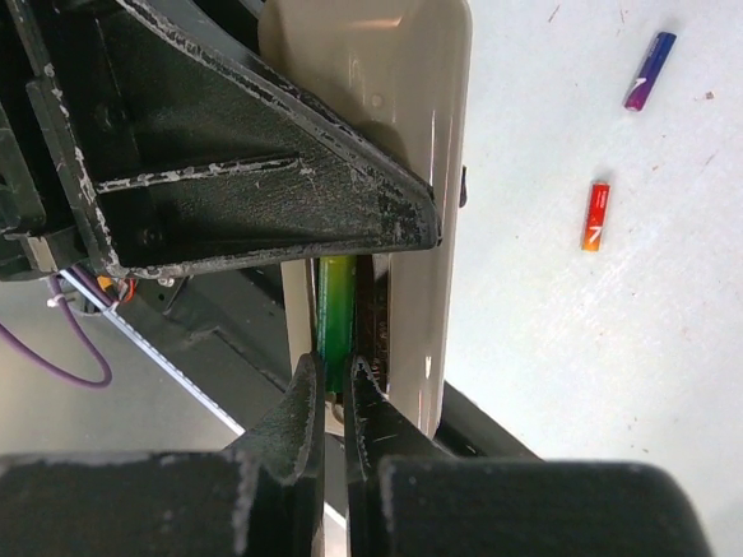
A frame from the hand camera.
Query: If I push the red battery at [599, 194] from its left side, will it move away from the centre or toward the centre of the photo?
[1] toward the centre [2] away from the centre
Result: [2] away from the centre
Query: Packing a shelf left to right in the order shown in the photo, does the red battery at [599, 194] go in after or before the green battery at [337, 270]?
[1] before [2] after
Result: [2] after
